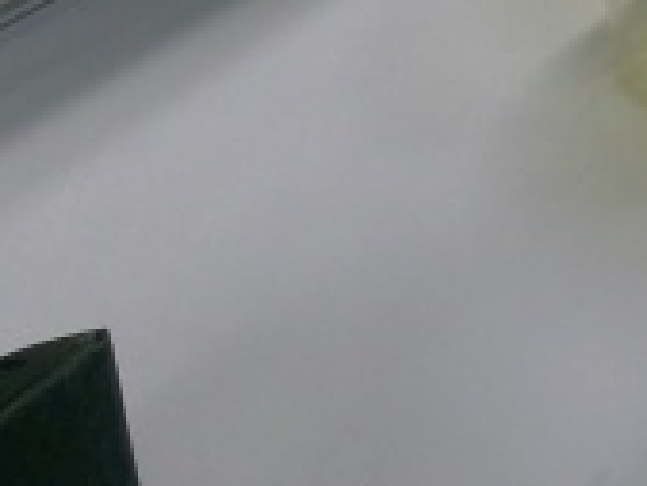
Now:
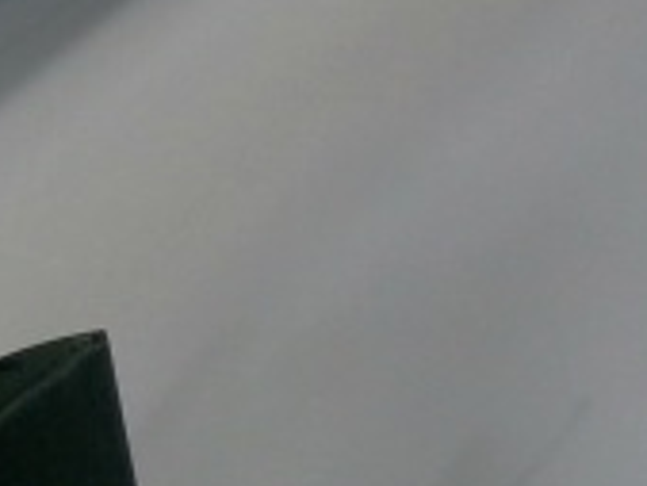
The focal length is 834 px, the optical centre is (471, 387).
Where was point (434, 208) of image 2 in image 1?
[473, 274]
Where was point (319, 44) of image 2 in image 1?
[376, 100]
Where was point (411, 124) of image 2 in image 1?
[457, 191]
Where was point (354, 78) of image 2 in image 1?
[406, 138]
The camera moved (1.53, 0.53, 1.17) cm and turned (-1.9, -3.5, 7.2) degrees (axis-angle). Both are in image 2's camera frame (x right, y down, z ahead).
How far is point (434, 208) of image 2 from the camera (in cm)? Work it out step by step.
Same point in image 1: (473, 274)
Lens distortion: small
With the camera's turn undone = (473, 274) rotated by (1.9, 3.5, -7.2) degrees = (508, 243)
Disparity in x = 508 - 434 = 74 px
Pixels from centre = 508 - 471 = 37 px
Depth = (focal length × move right - pixels from centre × move ahead) / disparity = (834 × 1.53 - 37 × 1.17) / 74 = (1276.02 - 43.29) / 74 = 1232.73 / 74 = 16.7 cm
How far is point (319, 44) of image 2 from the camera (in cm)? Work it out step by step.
Same point in image 1: (376, 100)
Lens distortion: small
With the camera's turn undone = (376, 100) rotated by (1.9, 3.5, -7.2) degrees = (389, 82)
Disparity in x = 389 - 319 = 70 px
Pixels from centre = 389 - 471 = -82 px
Depth = (focal length × move right - pixels from centre × move ahead) / disparity = (834 × 1.53 - (-82) × 1.17) / 70 = (1276.02 - (-95.94)) / 70 = 1371.96 / 70 = 19.6 cm
